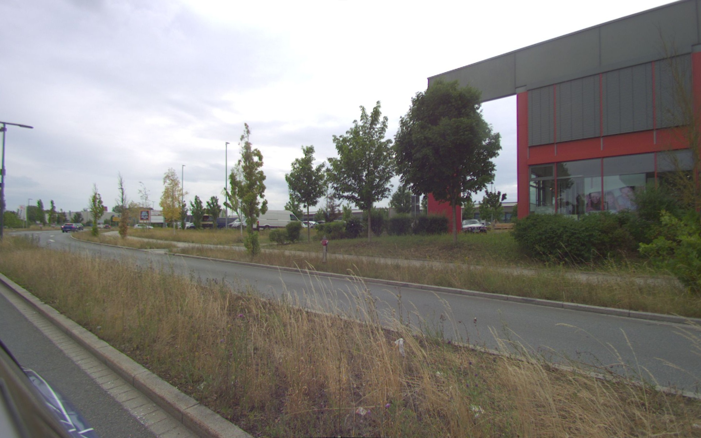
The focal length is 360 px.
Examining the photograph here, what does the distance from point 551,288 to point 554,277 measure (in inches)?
52.1

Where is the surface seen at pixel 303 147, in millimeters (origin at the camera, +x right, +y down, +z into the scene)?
(-2835, -4625, 24734)

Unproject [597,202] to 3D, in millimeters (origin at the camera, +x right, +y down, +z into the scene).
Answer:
(14023, -816, 20223)

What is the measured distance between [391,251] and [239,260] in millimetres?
7604

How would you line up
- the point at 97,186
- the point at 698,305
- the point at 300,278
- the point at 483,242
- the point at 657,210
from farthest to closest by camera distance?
the point at 97,186
the point at 483,242
the point at 657,210
the point at 300,278
the point at 698,305

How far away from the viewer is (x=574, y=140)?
20554mm

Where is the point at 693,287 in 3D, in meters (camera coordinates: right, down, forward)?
(6.97, 1.35, 7.29)

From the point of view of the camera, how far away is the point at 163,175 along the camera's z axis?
39.0 meters

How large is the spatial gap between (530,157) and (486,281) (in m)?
16.1

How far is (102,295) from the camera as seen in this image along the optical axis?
264 inches

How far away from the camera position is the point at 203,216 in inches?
2079

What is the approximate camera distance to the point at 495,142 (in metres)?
16.5

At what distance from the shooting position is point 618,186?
774 inches

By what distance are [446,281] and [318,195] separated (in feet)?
50.2

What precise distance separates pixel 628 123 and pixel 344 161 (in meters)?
14.8

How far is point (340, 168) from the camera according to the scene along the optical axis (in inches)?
772

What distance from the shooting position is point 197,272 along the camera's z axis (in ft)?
39.8

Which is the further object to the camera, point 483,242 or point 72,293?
point 483,242

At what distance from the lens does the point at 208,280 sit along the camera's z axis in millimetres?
9999

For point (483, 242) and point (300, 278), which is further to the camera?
point (483, 242)

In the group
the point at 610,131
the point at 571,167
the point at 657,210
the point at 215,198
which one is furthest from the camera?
the point at 215,198

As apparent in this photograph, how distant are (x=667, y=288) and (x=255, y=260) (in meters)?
13.0

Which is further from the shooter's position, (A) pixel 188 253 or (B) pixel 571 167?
(B) pixel 571 167
